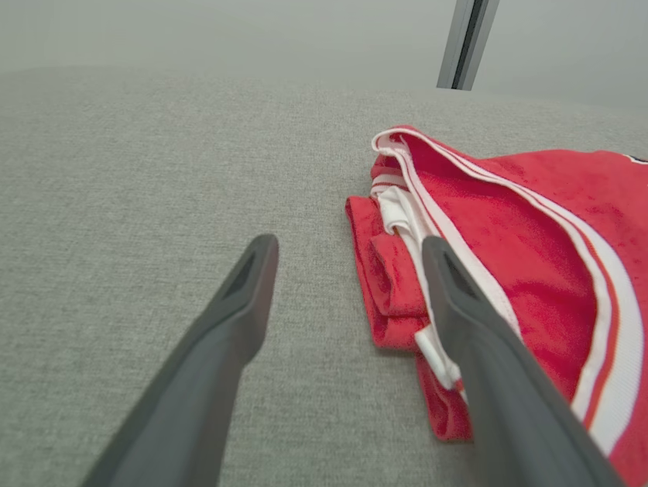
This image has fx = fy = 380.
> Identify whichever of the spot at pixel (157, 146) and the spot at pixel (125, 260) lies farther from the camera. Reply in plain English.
Of the spot at pixel (157, 146) and the spot at pixel (125, 260), the one with the larger depth is the spot at pixel (157, 146).
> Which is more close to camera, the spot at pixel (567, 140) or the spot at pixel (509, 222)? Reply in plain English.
Measured from the camera, the closer of the spot at pixel (567, 140) and the spot at pixel (509, 222) is the spot at pixel (509, 222).
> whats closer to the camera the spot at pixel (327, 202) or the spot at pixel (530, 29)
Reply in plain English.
The nearer to the camera, of the spot at pixel (327, 202) and the spot at pixel (530, 29), is the spot at pixel (327, 202).
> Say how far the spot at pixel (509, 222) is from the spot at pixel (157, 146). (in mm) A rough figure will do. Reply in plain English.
Straight-line distance, the spot at pixel (509, 222) to the spot at pixel (157, 146): 225 millimetres.
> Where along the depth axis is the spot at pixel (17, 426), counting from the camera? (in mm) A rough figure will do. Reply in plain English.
The spot at pixel (17, 426) lies at roughly 138 millimetres from the camera.
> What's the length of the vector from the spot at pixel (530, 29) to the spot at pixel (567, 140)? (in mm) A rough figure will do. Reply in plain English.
The vector from the spot at pixel (530, 29) to the spot at pixel (567, 140) has a length of 456 millimetres.
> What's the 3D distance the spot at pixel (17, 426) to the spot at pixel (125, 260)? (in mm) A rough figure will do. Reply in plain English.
The segment joining the spot at pixel (17, 426) and the spot at pixel (125, 260) has a length of 74 millimetres.
